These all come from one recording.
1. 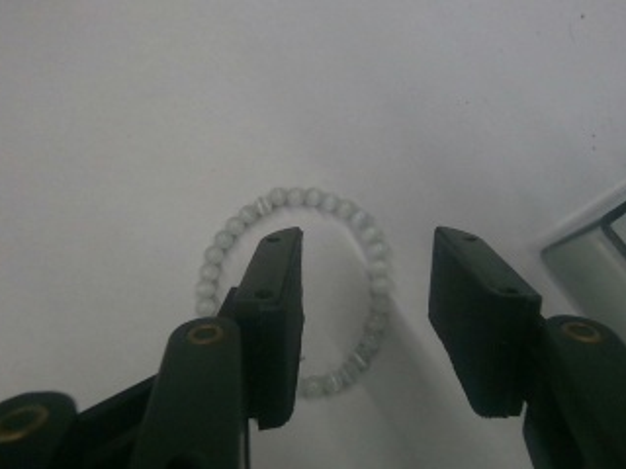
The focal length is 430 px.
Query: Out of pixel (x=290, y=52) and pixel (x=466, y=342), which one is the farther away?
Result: pixel (x=290, y=52)
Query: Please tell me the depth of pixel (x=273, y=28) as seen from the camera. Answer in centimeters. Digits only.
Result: 16.0
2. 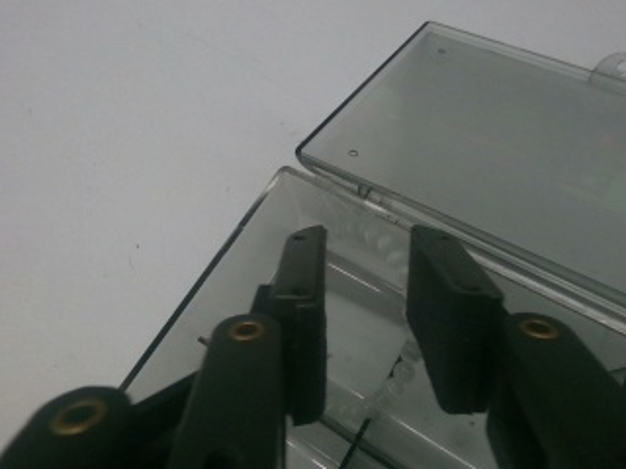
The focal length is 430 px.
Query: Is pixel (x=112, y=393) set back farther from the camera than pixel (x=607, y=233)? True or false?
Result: false
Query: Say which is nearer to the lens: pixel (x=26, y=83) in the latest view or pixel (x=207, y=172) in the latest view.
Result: pixel (x=207, y=172) in the latest view
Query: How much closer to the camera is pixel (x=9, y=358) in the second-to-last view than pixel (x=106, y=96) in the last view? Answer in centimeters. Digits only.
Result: 9.3
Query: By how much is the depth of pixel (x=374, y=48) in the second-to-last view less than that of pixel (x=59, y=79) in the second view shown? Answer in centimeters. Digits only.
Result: 8.4
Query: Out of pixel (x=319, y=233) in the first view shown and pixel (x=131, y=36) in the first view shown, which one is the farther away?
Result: pixel (x=131, y=36) in the first view shown
